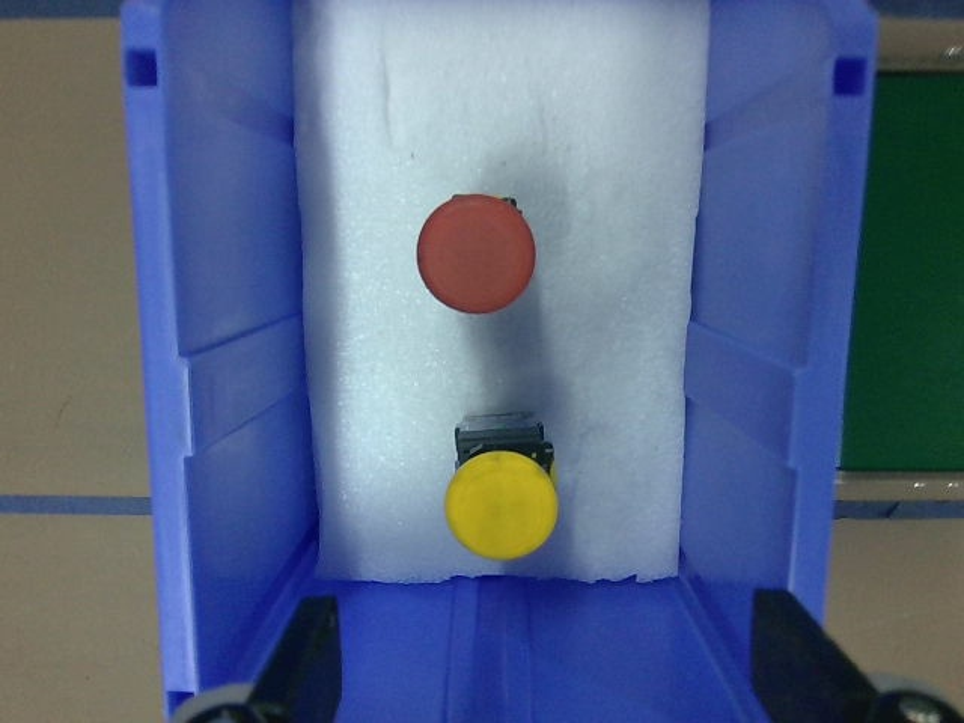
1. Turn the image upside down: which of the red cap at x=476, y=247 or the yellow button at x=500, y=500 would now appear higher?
The yellow button
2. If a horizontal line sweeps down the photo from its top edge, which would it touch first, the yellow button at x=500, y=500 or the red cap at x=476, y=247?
The red cap
